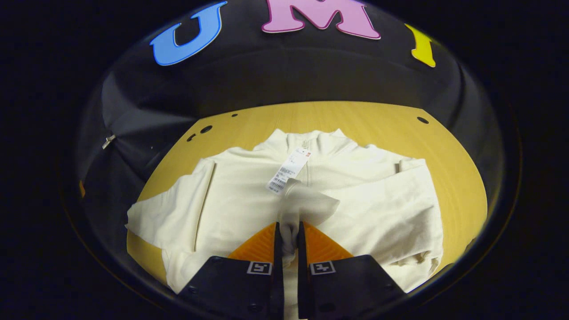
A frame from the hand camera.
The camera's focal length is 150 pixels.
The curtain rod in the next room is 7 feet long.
what's the gap in depth from the wooden counter at (355, 119) to the point at (330, 98)
(in meters) No need to be exact.
Answer:
The point at (330, 98) is farther from the camera than the wooden counter at (355, 119) by 0.09 m.
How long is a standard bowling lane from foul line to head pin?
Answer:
It is 60 feet, or about 18.3 meters, long.
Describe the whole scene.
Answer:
A cream long-sleeved garment with a white tag lies on a light wooden surface. Two gripper fingers with orange parts reach in from the bottom, near the garment's middle. Behind the surface is a dark backdrop with colorful letters in blue, pink and yellow.
Find the depth of the point at (382, 81). (in meters) No need to be exact.
Answer:
The camera's distance to the point at (382, 81) comes out to 0.35 m.
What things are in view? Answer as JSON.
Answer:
["cream garment", "white tag", "wooden surface", "gripper fingers", "dark backdrop", "blue letter", "pink letter", "yellow letter"]
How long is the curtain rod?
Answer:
7 feet
Any idea how far the wooden counter at (355, 119) is from the point at (330, 98) (meters)? No need to be exact.
Answer:
The 3D distance between the wooden counter at (355, 119) and the point at (330, 98) comes to 0.17 m.
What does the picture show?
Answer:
It shows a two-fingered gripper over a cream garment laid out on a wooden surface.
